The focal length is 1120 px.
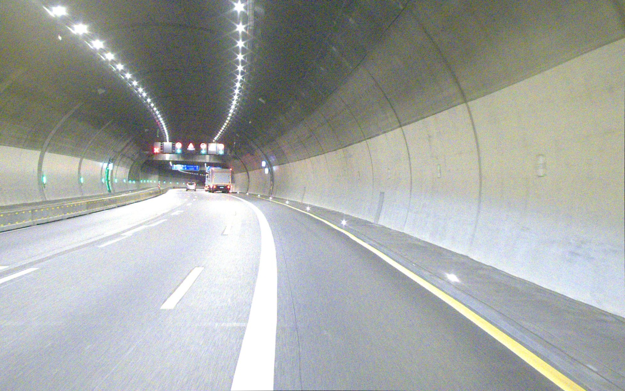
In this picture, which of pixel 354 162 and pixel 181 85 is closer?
pixel 354 162

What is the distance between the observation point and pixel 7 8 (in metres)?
36.5

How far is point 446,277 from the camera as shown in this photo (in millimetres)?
17442

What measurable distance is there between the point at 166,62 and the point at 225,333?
52670mm

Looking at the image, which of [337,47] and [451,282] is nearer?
[451,282]

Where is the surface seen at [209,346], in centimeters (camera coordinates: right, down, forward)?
(-93, 141, 1025)

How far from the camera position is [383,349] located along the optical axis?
1036 centimetres

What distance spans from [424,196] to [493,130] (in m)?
10.1

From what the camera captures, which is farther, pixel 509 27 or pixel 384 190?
pixel 384 190

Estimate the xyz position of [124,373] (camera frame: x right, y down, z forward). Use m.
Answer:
(-1.45, 1.41, 8.69)

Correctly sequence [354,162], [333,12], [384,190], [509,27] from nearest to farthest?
[509,27]
[333,12]
[384,190]
[354,162]

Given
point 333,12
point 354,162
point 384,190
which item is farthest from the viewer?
point 354,162

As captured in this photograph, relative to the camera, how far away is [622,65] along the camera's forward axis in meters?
12.4

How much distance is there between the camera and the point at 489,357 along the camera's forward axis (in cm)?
988

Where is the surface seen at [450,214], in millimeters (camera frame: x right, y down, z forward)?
(3253, 539, 25995)

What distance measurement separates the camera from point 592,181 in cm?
1435

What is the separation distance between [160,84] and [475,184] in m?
55.2

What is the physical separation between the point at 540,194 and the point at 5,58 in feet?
99.5

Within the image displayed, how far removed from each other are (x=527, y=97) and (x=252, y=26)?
25.4 meters

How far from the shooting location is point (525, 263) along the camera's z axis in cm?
1743

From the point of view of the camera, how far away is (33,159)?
201 feet

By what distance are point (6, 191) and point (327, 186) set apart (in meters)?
22.0

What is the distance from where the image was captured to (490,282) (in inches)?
666
